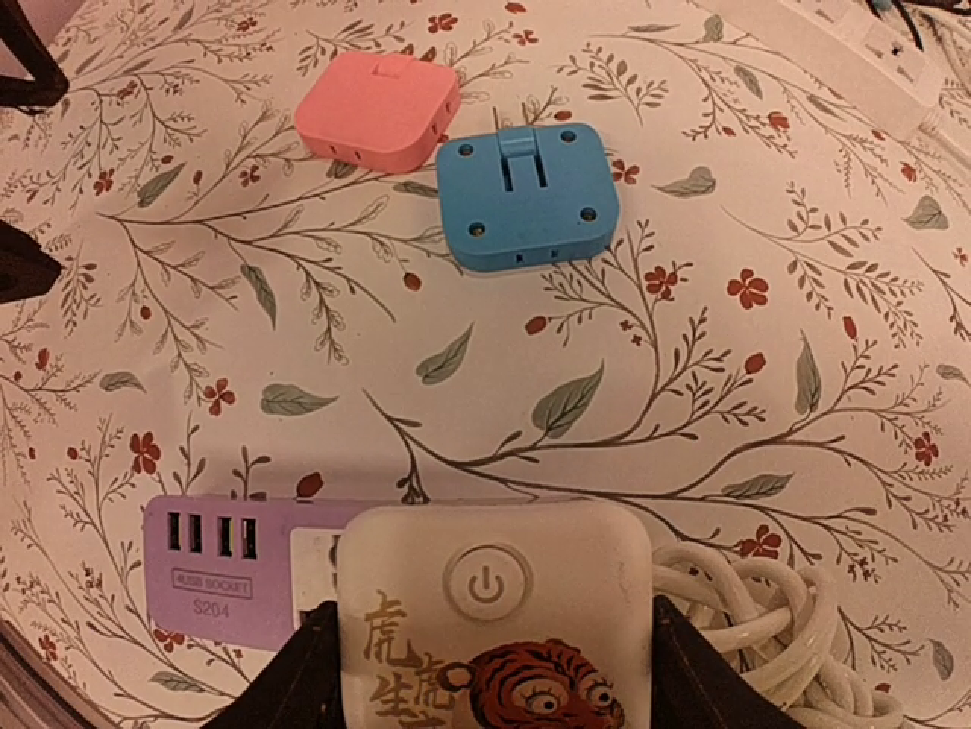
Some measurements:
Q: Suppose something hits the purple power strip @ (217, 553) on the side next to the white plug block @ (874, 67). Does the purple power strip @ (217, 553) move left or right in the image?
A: left
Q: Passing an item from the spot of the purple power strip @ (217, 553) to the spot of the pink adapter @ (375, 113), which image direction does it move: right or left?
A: right
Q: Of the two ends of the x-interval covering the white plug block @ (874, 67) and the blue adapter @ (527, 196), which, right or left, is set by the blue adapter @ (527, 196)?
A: left
